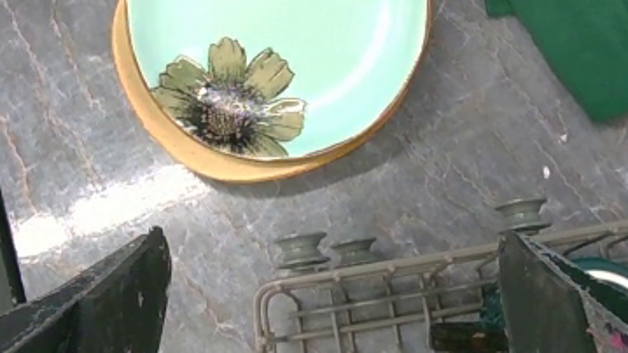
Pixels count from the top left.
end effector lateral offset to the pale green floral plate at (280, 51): Left by 3.7 centimetres.
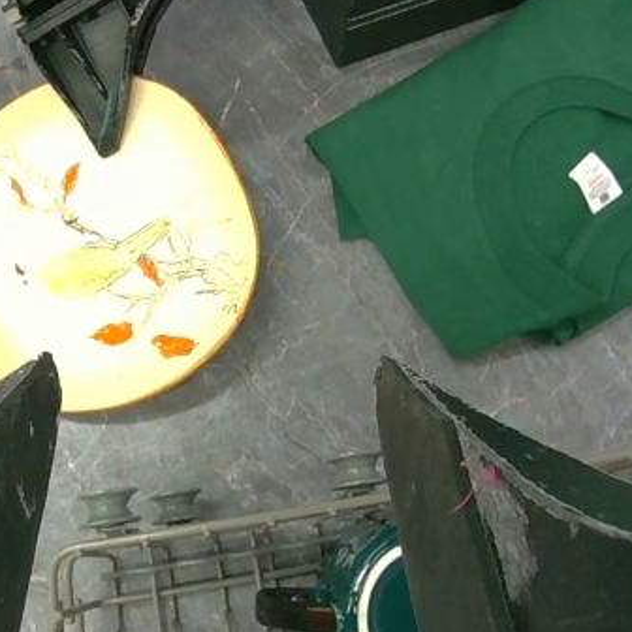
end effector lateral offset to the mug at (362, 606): Right by 6.1 centimetres.
